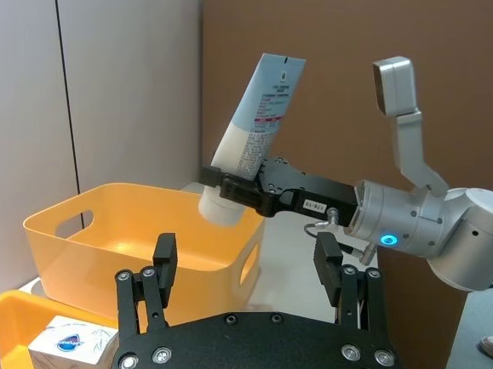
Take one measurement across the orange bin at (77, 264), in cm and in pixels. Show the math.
Real span: about 31.7 cm
Opposite edges: (29, 240), (258, 268)
Apparent span = sqrt((258 - 29)^2 + (268 - 240)^2) = 231 px
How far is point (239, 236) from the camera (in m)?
0.561
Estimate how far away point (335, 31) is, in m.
0.750
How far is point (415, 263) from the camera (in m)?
0.803
